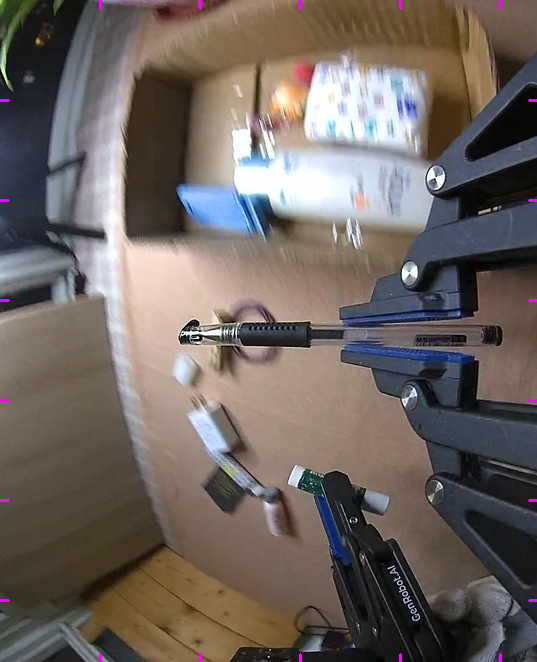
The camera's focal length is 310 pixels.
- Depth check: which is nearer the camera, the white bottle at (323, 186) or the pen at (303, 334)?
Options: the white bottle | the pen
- the pen
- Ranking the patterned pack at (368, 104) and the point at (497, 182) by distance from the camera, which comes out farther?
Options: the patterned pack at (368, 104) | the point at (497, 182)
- the patterned pack at (368, 104)
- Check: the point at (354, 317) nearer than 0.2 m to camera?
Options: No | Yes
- Yes
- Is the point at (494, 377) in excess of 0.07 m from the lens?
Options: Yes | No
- Yes
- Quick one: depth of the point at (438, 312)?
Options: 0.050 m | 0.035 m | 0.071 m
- 0.071 m
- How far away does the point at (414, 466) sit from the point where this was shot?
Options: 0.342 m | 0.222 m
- 0.222 m
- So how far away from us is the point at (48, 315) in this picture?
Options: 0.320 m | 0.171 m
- 0.320 m
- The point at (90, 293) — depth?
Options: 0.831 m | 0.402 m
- 0.402 m
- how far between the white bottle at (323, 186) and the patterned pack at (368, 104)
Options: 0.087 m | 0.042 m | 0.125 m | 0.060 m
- 0.060 m
